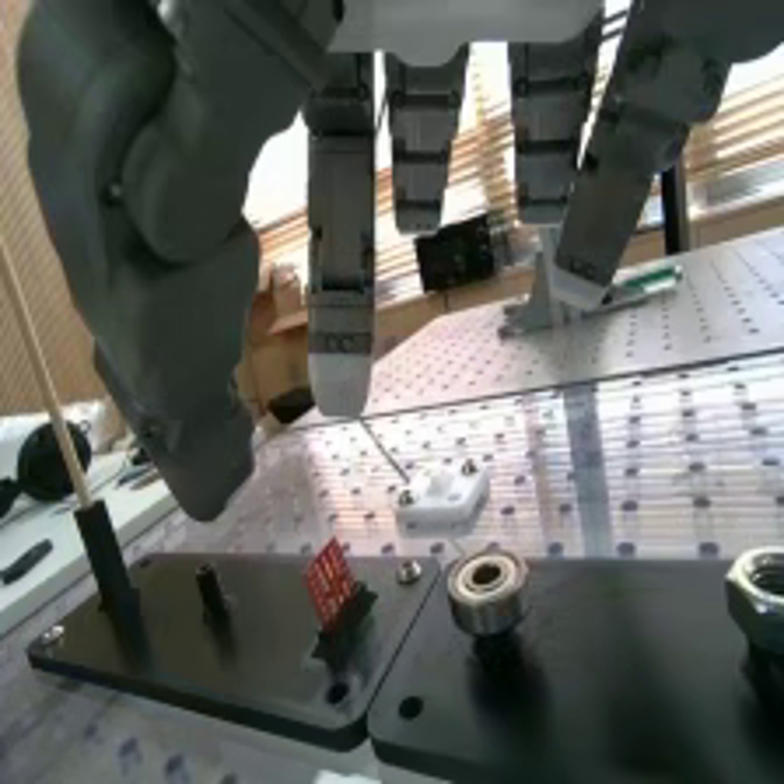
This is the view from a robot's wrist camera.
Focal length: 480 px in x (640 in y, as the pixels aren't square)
Query: How wide should I open the fingers to get around the bearing (inches)?
Result: 0.8 inches.
Query: The black holder and the black peg: distance (inches)?
Result: 2.8 inches.
Query: Which of the two, the bearing or the black peg, is further from the camera?
Result: The black peg.
